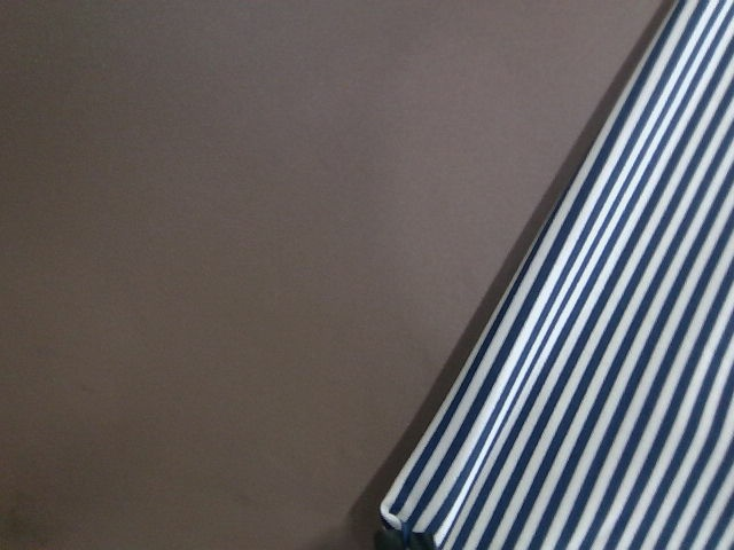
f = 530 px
**Question:** What's the distance to pixel x=578, y=353 from the camera position in mm? Answer in JSON.
**Answer:** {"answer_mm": 171}

**Question:** What's the z-distance of pixel x=141, y=225 from the camera in mm? Answer in JSON.
**Answer:** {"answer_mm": 180}

**Question:** How much distance lies between pixel x=578, y=353 and pixel x=141, y=225, point to point in mm? Answer in JSON.
**Answer:** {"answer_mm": 150}

**Question:** What depth does the camera see pixel x=614, y=251 at in mm? Answer in JSON.
**Answer:** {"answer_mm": 173}

**Question:** Tell me how far into the scene pixel x=653, y=73 sits, measured from the camera. Report lengths in mm. Answer in JSON.
**Answer:** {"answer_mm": 180}

